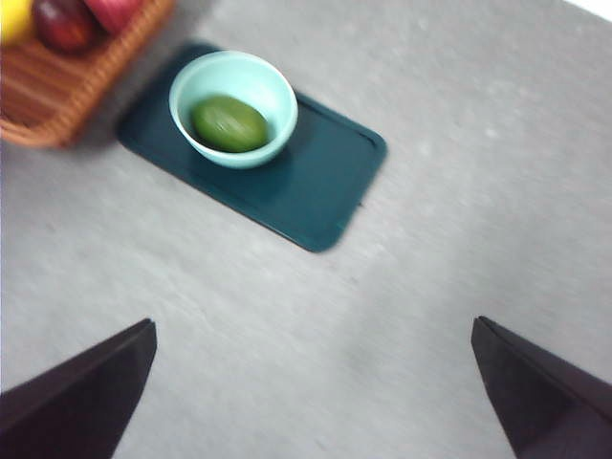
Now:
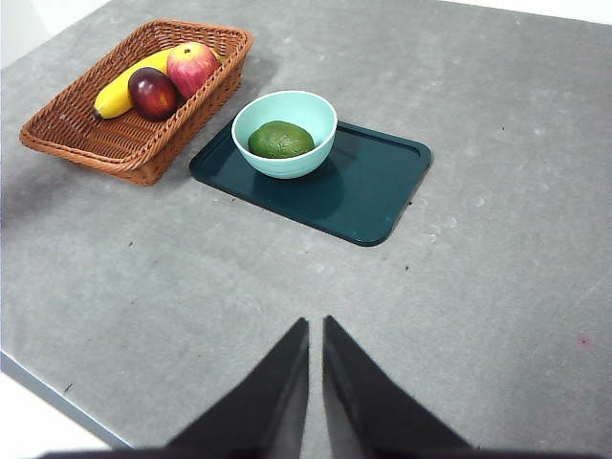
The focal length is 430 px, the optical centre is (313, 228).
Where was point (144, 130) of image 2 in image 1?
[53, 68]
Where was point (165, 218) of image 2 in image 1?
[90, 198]
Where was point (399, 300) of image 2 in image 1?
[344, 316]
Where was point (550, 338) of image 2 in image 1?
[469, 359]
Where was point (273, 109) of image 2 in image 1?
[220, 78]
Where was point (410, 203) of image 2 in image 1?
[361, 205]
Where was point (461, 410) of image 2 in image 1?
[389, 426]
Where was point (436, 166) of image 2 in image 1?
[390, 164]
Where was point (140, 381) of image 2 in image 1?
hidden
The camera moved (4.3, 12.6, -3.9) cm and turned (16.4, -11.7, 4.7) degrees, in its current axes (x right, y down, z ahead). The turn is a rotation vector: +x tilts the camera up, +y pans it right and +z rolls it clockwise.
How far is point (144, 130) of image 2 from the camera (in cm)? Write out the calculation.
Same point in image 1: (53, 68)
Lens distortion: small
Corrected for the turn = (53, 68) rotated by (-16.4, 11.7, -4.7) degrees = (166, 221)
Disparity in y = 221 - 130 = 91 px
Pixels from centre = 221 - 228 = -7 px
Depth = (focal length * move down - pixels from centre * move ahead) / disparity = (430 * 12.6 - (-7) * (-3.9)) / 91 = (5418 - 27.3) / 91 = 5390.7 / 91 = 59.2 cm
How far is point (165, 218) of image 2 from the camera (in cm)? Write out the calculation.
Same point in image 1: (90, 198)
Lens distortion: small
Corrected for the turn = (90, 198) rotated by (-16.4, 11.7, -4.7) degrees = (192, 334)
Disparity in y = 334 - 218 = 116 px
Pixels from centre = 334 - 228 = 106 px
Depth = (focal length * move down - pixels from centre * move ahead) / disparity = (430 * 12.6 - 106 * (-3.9)) / 116 = (5418 - (-413.4)) / 116 = 5831.4 / 116 = 50.3 cm
